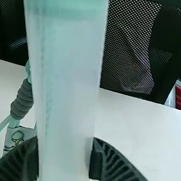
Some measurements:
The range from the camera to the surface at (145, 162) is 313 mm.
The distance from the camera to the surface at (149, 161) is 317 mm.
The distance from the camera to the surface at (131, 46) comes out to 617 mm.
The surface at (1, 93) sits 358 mm from the camera.
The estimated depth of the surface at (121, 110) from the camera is 388 mm.
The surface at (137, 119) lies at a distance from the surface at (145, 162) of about 76 mm.
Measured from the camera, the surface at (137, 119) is 377 mm away.
